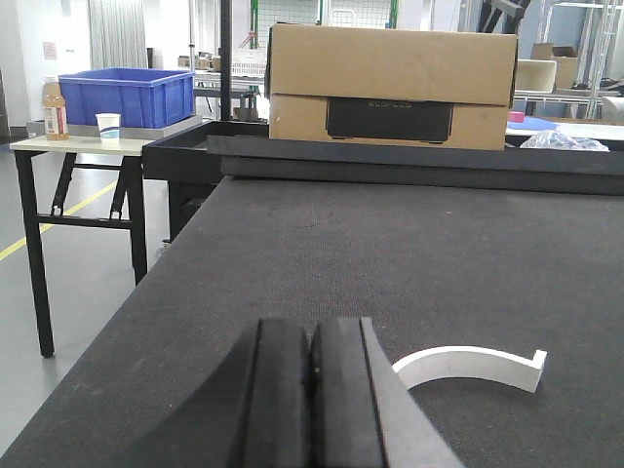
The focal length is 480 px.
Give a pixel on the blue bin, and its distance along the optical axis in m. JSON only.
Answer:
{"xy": [128, 96], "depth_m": 1.490}

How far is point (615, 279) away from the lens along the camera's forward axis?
1.855 ft

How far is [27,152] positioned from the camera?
55.29 inches

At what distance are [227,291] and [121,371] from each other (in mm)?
146

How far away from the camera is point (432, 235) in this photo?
2.235 ft

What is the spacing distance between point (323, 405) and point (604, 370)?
405 mm

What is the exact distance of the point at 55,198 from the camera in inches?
57.10

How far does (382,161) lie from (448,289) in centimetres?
44.1

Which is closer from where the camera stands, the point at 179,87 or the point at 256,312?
the point at 256,312

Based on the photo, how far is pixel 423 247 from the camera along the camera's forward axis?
2.093 feet

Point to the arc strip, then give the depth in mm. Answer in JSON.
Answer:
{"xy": [470, 366], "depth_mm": 374}

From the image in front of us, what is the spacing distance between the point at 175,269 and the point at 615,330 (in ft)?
1.488

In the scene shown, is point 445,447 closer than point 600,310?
Yes

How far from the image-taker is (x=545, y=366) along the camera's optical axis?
0.393 meters

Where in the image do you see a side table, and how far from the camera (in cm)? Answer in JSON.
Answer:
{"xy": [58, 146], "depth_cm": 139.1}

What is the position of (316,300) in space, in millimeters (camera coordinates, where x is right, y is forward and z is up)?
(17, 482, -90)

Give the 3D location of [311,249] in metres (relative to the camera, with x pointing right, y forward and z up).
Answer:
(0.016, 0.615, -0.048)

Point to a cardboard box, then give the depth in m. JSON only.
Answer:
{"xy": [390, 87], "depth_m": 0.913}

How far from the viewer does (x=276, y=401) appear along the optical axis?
81 millimetres

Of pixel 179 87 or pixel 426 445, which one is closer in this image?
pixel 426 445

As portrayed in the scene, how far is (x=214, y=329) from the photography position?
431 mm
